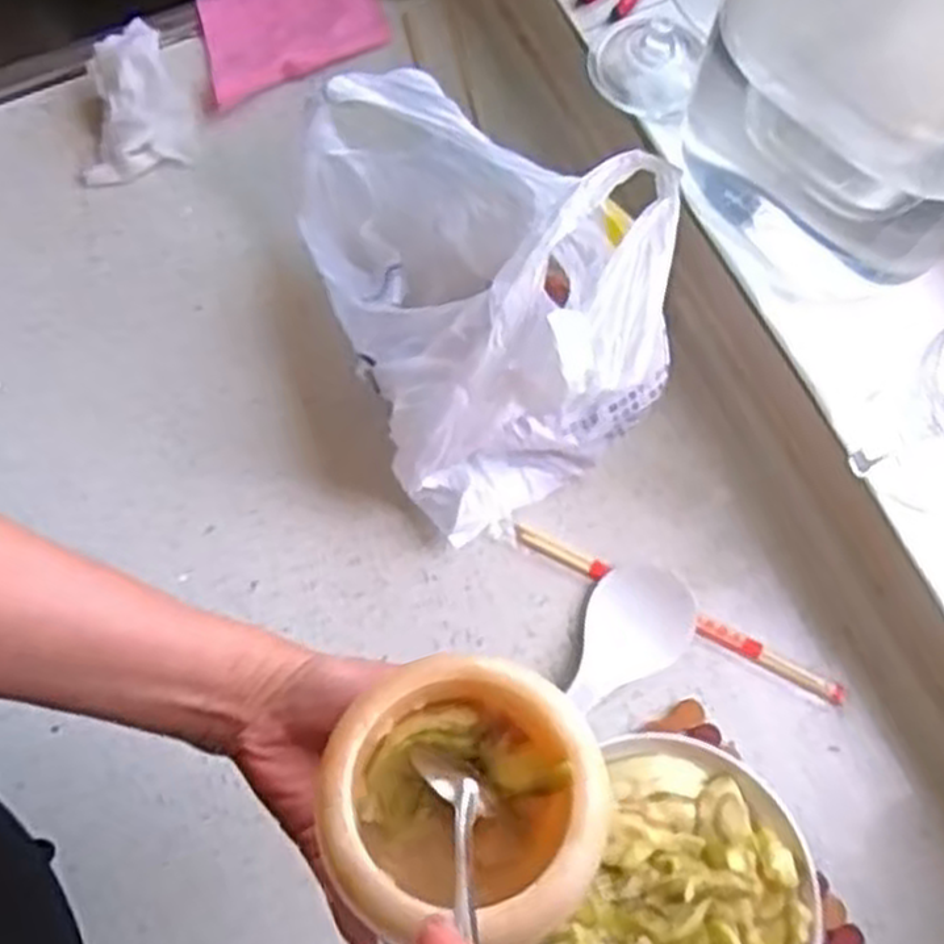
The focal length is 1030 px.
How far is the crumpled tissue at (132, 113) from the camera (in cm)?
75.5
